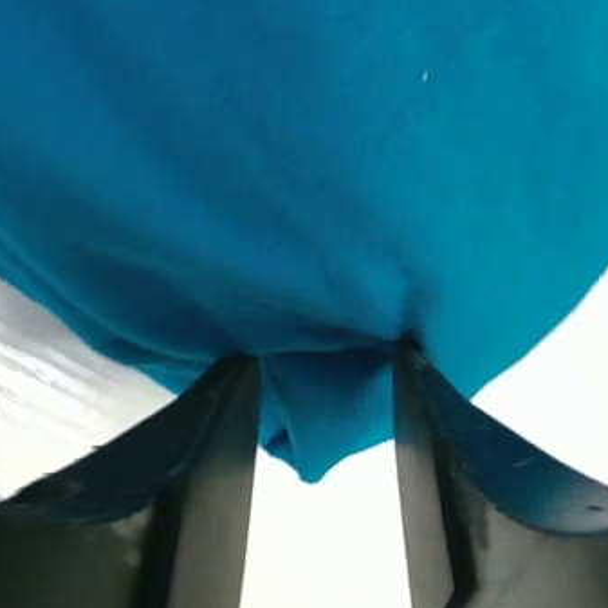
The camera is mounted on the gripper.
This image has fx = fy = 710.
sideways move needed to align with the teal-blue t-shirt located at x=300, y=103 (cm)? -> 0.4 cm left
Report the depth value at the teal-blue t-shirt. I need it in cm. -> ~12.1 cm
